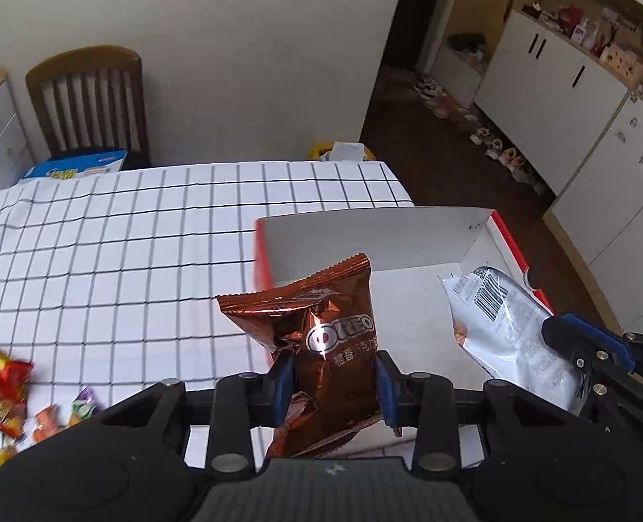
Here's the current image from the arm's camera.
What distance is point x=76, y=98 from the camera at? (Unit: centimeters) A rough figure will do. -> Its depth is about 85 cm.
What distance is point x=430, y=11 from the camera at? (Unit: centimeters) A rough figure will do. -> Its depth is about 228 cm.
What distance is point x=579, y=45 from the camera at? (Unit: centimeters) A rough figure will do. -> Its depth is about 138 cm.
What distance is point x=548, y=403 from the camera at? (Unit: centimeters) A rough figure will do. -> Its depth is about 7 cm.
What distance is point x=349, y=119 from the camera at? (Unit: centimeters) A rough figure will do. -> Its depth is about 128 cm.
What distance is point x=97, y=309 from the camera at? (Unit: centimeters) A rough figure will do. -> Its depth is about 35 cm.
